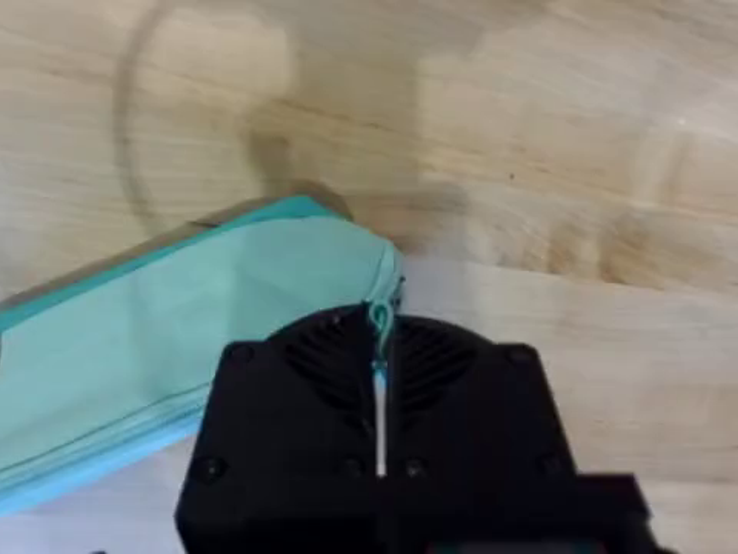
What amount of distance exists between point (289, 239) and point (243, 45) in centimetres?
9.7

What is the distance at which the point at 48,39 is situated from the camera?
0.243m

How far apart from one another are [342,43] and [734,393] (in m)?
0.339

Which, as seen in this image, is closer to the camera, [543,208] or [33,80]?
[33,80]

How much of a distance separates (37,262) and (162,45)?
0.393ft

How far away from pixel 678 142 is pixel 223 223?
0.251 meters

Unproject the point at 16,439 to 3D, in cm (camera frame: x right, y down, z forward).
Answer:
(-13.1, 6.0, 21.1)

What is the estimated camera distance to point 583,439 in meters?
0.367

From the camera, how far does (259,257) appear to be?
22.7cm

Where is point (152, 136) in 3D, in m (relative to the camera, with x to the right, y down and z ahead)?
(-0.101, -0.066, 0.263)

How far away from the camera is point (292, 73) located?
0.867ft

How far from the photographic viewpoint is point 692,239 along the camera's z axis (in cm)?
33.1

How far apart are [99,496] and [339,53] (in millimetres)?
275

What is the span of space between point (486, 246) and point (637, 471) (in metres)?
0.205

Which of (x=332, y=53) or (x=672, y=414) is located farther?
(x=672, y=414)

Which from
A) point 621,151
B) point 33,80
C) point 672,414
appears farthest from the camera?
point 672,414

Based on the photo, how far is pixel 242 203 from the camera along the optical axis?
0.280m

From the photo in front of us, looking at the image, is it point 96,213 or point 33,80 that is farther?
point 96,213

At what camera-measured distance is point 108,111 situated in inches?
10.09

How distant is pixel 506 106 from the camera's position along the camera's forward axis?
11.28 inches

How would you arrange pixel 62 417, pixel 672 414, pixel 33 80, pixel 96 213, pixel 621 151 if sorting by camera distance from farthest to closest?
pixel 672 414 > pixel 621 151 > pixel 96 213 > pixel 33 80 > pixel 62 417

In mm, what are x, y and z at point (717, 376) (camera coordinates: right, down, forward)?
(230, 66, 369)

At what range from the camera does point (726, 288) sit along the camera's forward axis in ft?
1.139
